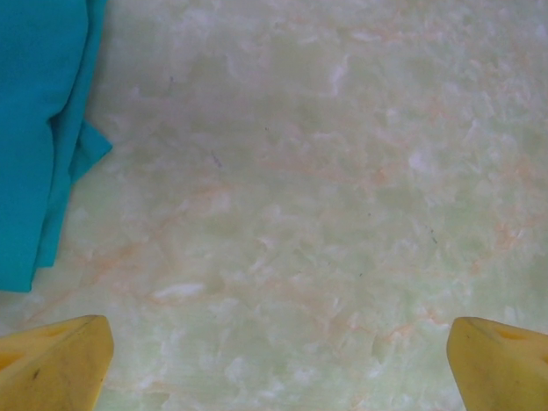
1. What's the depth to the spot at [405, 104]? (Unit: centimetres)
29.9 cm.
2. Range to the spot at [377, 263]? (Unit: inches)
10.5 in.
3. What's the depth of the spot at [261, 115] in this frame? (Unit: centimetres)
25.1 cm.
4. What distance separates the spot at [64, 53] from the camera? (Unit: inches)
7.5 in.
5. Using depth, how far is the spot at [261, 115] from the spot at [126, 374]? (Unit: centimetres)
18.8 cm.
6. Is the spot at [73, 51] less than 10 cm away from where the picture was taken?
No.
